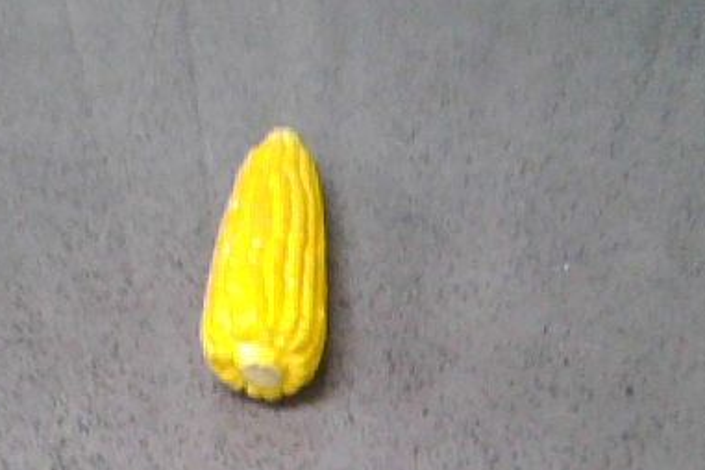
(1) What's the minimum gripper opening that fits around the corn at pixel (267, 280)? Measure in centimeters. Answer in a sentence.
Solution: The physical width of the corn at pixel (267, 280) comes out to 4.9 cm.
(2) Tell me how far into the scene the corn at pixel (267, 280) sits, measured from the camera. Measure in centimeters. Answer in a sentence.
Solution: The distance between the lens and the corn at pixel (267, 280) is 37.1 cm.
